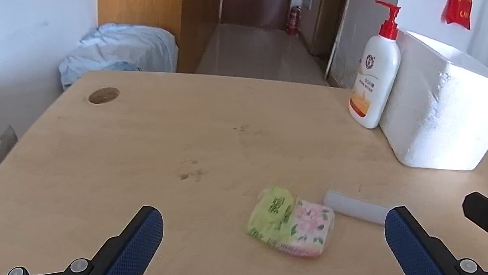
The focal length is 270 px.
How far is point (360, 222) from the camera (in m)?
0.255
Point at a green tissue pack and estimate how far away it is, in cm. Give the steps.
Location: (272, 214)
Edges: (254, 207), (327, 239)
Span in the image = √((327 - 254)² + (239 - 207)²) = 80 px
Actual span ≈ 7.2 cm
Depth = focal length · actual span / span in the image = 270 · 7.2 / 80 = 24.3 cm
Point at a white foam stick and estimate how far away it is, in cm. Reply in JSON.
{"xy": [354, 207], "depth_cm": 26.2}
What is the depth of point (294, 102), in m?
0.444
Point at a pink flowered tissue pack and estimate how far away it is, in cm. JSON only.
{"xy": [310, 229], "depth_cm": 22.8}
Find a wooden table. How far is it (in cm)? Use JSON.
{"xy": [185, 142], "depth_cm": 31.8}
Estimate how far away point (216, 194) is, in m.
0.261
